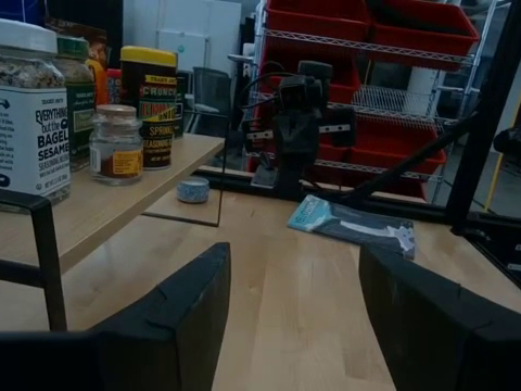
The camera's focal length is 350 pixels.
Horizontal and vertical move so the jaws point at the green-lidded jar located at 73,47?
Move 164 mm left and 74 mm up.
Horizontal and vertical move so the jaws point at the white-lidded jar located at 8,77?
Move 148 mm left and 53 mm up.
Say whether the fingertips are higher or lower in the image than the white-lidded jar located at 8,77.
In the image, the fingertips appear lower than the white-lidded jar located at 8,77.
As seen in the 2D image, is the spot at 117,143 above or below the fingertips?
In the 2D image, the spot at 117,143 is above the fingertips.
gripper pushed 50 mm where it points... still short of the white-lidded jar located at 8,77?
yes
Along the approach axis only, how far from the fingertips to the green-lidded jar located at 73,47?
About 205 mm along the axis.
